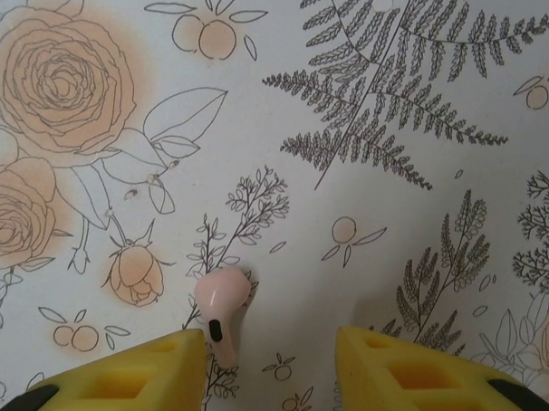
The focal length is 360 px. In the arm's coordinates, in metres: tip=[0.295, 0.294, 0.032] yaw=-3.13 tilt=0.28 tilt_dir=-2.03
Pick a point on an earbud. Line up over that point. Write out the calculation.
Earbud: at (223, 290)
Going straight down, the gripper lands at: (262, 309)
Offset right in the image ≈ -0.012 m
Offset up in the image ≈ 0.010 m
Image right, in the arm's axes = (cos(yaw), sin(yaw)) = (cos(-3.13), sin(-3.13)) = (-1.000, -0.012)
Image up, in the arm's axes = (-sin(yaw), cos(yaw)) = (0.012, -1.000)
Move = offset right × image right + offset up × image up = -0.012 × (-1.000, -0.012) + 0.010 × (0.012, -1.000) = (0.012, -0.010) m
Target = tip + move = (0.295, 0.294) + (0.012, -0.010) = (0.307, 0.284) m
Distance to move = √(0.012² + (-0.010)²) = 0.016 m
Lined up before moving (within 0.02 m)? 0.016 < 0.02, so yes
